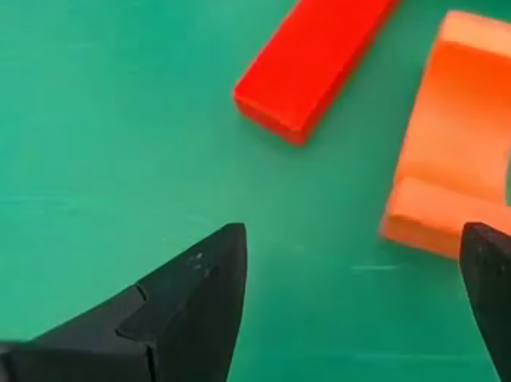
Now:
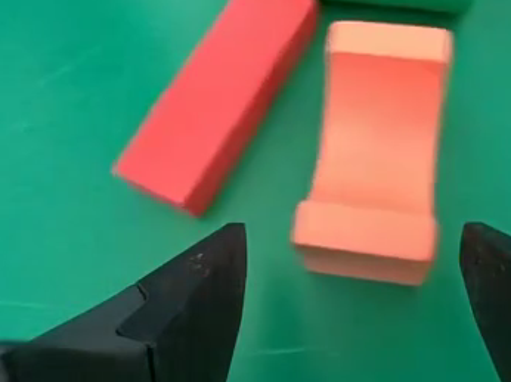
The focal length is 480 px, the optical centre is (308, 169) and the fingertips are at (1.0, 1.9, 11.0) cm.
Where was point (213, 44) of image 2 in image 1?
out of view
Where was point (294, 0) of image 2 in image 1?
out of view
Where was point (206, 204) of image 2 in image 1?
[307, 133]
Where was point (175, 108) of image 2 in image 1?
[290, 42]
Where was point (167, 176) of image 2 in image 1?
[282, 105]
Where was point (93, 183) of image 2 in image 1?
[204, 102]
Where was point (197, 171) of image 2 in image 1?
[310, 104]
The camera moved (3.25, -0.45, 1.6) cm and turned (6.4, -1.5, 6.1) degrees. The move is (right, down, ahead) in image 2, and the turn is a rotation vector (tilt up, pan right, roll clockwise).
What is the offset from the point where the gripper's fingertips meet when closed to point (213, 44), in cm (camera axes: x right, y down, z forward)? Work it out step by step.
Same point in image 1: out of view, so can't triangulate
Depth ~ 14.1 cm
Right of the camera = (x - centre x) * depth / focal length = (213 - 308) * 14.1 / 480 = -2.8 cm
Down from the camera = (y - centre y) * depth / focal length = (44 - 169) * 14.1 / 480 = -3.7 cm
Offset = (right, down, depth) - fingertips = (-2.8, -3.7, 14.1) - (1.0, 1.9, 11.0) = (-3.8, -5.6, 3.1) cm
If I closed now, would that point be between the fingertips? no
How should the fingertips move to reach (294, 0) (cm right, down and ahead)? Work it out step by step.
Same point in image 1: out of view, so can't triangulate
Depth ~ 14.5 cm
Right of the camera = (x - centre x) * depth / focal length = (294 - 308) * 14.5 / 480 = -0.4 cm
Down from the camera = (y - centre y) * depth / focal length = (0 - 169) * 14.5 / 480 = -5.1 cm
Offset = (right, down, depth) - fingertips = (-0.4, -5.1, 14.5) - (1.0, 1.9, 11.0) = (-1.4, -7.0, 3.5) cm
If I closed now, would that point be between the fingertips? no
